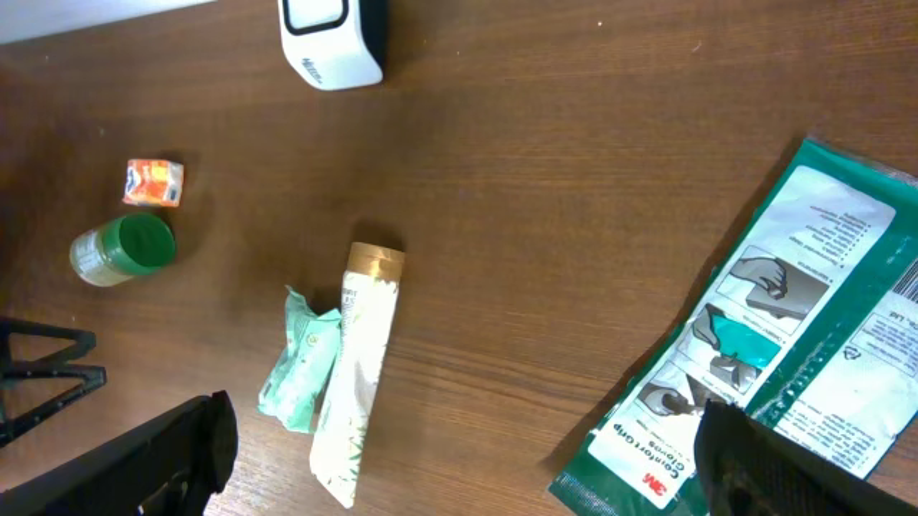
<question>Approaching the pale green packet at (x=297, y=377) to sweep it apart from the green-lidded plastic jar: come at it from the right or left, in camera terms?
[A] left [B] right</question>
<answer>A</answer>
<question>Suppose the robot spins its wrist half a turn around the camera's viewing axis. Would the pale green packet at (x=297, y=377) then appear right or left of the green-lidded plastic jar?
[A] right [B] left</question>
<answer>B</answer>
